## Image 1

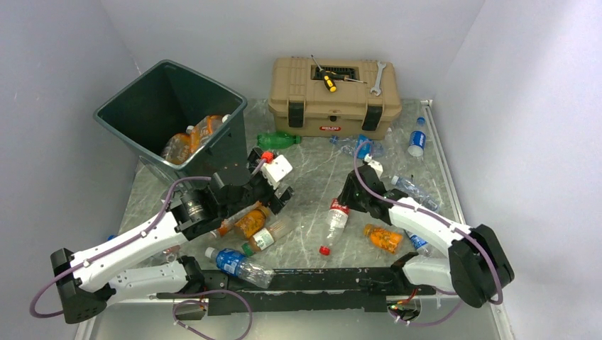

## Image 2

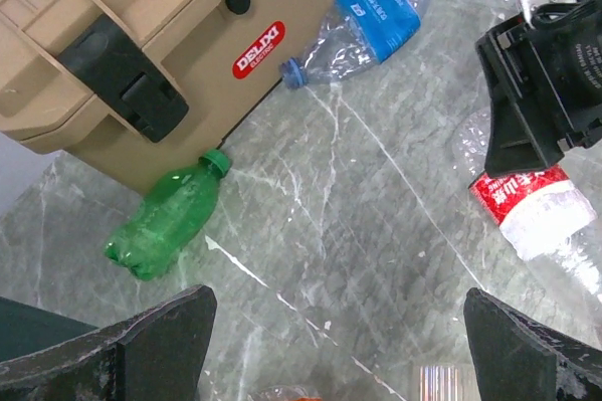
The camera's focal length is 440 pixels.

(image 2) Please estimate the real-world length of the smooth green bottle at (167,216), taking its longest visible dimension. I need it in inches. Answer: around 6.2 inches
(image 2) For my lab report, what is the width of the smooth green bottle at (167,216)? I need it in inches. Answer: roughly 2.5 inches
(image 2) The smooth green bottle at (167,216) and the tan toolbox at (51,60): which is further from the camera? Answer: That's the smooth green bottle.
